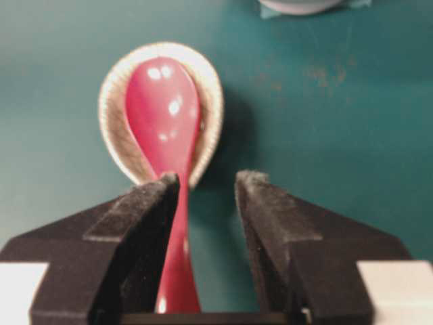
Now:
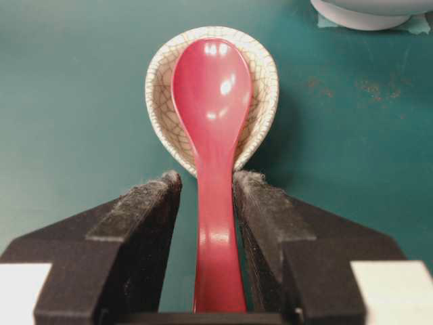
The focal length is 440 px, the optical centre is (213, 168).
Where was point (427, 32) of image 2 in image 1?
[367, 4]
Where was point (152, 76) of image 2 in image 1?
[105, 106]
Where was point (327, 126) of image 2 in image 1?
[278, 121]
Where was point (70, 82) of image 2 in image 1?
[37, 118]
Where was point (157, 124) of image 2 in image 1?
[115, 152]
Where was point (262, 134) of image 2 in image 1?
[210, 147]
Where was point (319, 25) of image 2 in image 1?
[263, 16]
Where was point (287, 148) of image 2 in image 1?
[243, 149]
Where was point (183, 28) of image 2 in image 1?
[134, 43]
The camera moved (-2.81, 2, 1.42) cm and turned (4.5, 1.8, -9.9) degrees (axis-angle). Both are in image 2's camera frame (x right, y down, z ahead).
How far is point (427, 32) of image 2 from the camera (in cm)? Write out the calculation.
In image 1: (367, 4)
Lens distortion: small
Without the rotation = (367, 4) rotated by (-4.5, -1.8, 9.9) degrees = (370, 70)
Disparity in x = 370 − 427 = -57 px
Pixels from centre = 370 − 213 = 157 px
Depth = (focal length × move right − pixels from centre × move ahead) ÷ disparity = (440 × (-2.81) − 157 × 1.42) ÷ (-57) = (-1236.4 − 222.94) ÷ (-57) = -1459.34 ÷ (-57) = 25.6 cm
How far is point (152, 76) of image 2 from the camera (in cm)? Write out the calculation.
In image 1: (105, 106)
Lens distortion: small
Without the rotation = (105, 106) rotated by (-4.5, -1.8, 9.9) degrees = (101, 122)
Disparity in x = 101 − 152 = -51 px
Pixels from centre = 101 − 213 = -112 px
Depth = (focal length × move right − pixels from centre × move ahead) ÷ disparity = (440 × (-2.81) − (-112) × 1.42) ÷ (-51) = (-1236.4 − (-159.04)) ÷ (-51) = -1077.36 ÷ (-51) = 21.1 cm
